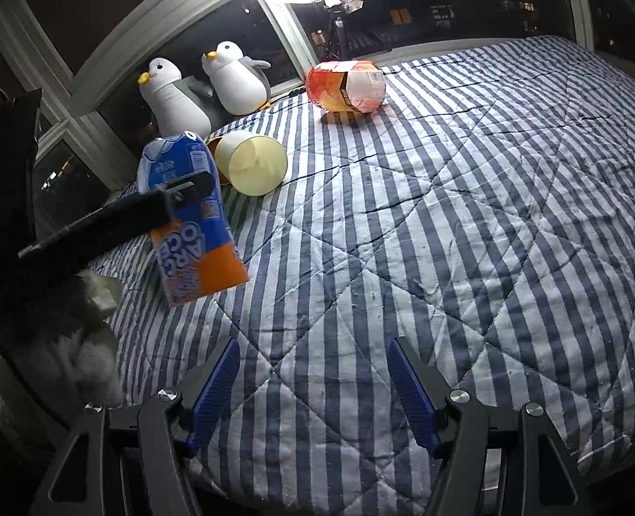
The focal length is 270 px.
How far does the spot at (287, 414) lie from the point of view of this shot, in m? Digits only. 0.162
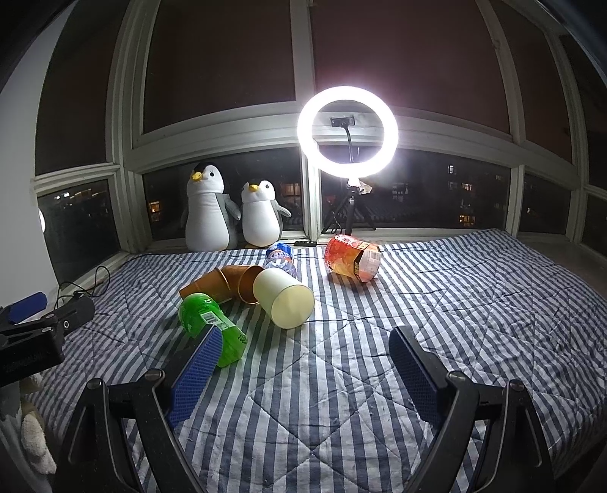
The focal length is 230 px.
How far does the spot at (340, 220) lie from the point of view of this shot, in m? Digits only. 0.711
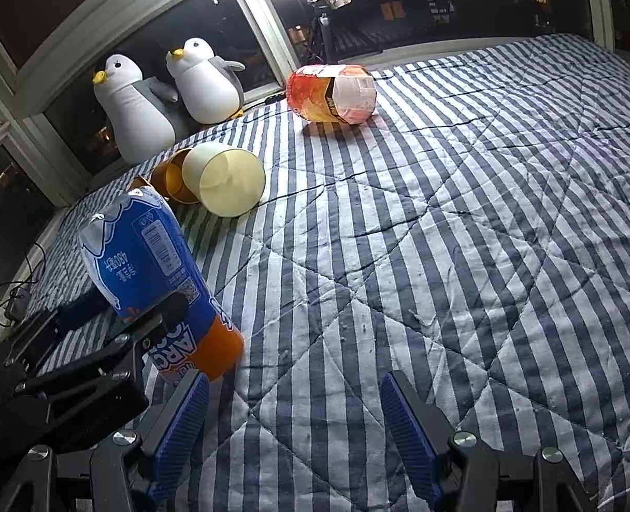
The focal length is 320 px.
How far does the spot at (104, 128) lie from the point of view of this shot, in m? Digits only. 0.709
